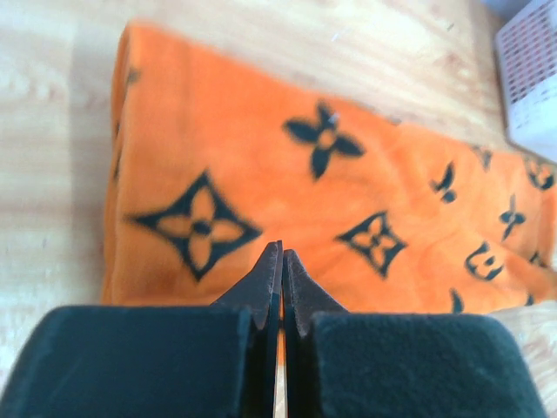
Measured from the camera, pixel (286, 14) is 30.1 centimetres away.
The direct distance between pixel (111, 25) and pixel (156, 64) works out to 7.9 centimetres.
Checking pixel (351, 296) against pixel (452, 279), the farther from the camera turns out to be pixel (452, 279).
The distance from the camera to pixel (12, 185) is 17.1 centimetres.
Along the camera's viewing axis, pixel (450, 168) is 29.8 centimetres out.
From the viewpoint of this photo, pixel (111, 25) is 21.3 centimetres away.
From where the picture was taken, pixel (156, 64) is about 16.7 centimetres away.
